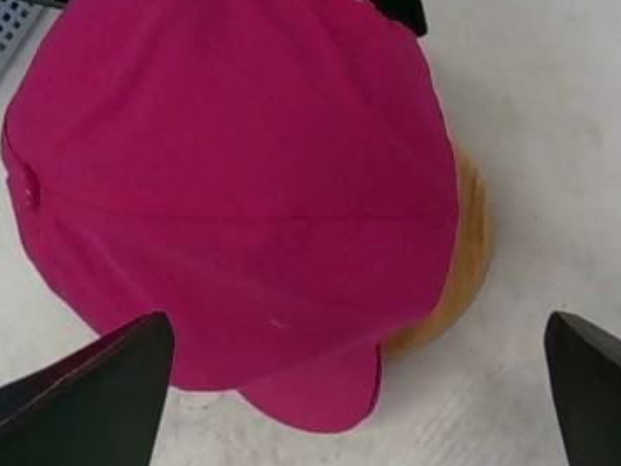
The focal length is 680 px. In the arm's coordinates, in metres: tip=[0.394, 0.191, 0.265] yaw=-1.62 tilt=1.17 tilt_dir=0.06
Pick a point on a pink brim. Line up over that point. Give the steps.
Pink brim: at (328, 397)
Spot straight below the gripper: (479, 400)
Gap right in the picture ≈ -0.062 m
Gap up in the picture ≈ -0.002 m
Picture right, in the arm's axes = (cos(yaw), sin(yaw)) = (cos(-1.62), sin(-1.62)) = (-0.049, -0.999)
Picture up, in the arm's axes = (-sin(yaw), cos(yaw)) = (0.999, -0.049)
Move = gap right · picture right + gap up · picture up = -0.062 · (-0.049, -0.999) + (-0.002) · (0.999, -0.049) = (0.001, 0.062) m
New position = tip + move = (0.394, 0.191) + (0.001, 0.062) = (0.395, 0.253) m
Distance to move = √(0.001² + 0.062²) = 0.062 m
Lined up to begin with (within 0.02 m)? 0.062 ≥ 0.02, so no
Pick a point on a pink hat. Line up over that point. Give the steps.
Pink hat: at (227, 143)
Spot straight below the gripper: (479, 400)
Gap right in the picture ≈ -0.043 m
Gap up in the picture ≈ 0.058 m
Picture right, in the arm's axes = (cos(yaw), sin(yaw)) = (cos(-1.62), sin(-1.62)) = (-0.049, -0.999)
Picture up, in the arm's axes = (-sin(yaw), cos(yaw)) = (0.999, -0.049)
Move = gap right · picture right + gap up · picture up = -0.043 · (-0.049, -0.999) + 0.058 · (0.999, -0.049) = (0.060, 0.040) m
New position = tip + move = (0.394, 0.191) + (0.060, 0.040) = (0.454, 0.231) m
Distance to move = √(0.060² + 0.040²) = 0.072 m
Lined up to begin with (within 0.02 m)? 0.072 ≥ 0.02, so no
